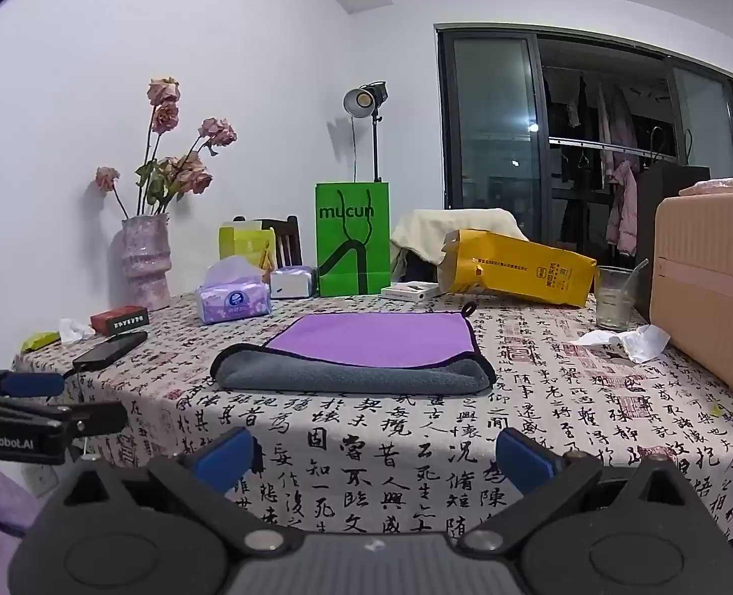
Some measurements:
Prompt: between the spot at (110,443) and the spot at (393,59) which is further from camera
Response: the spot at (393,59)

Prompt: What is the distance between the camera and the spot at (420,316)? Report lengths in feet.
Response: 2.1 ft

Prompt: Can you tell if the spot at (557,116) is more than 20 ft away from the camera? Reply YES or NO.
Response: NO

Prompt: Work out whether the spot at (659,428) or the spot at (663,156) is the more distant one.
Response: the spot at (663,156)

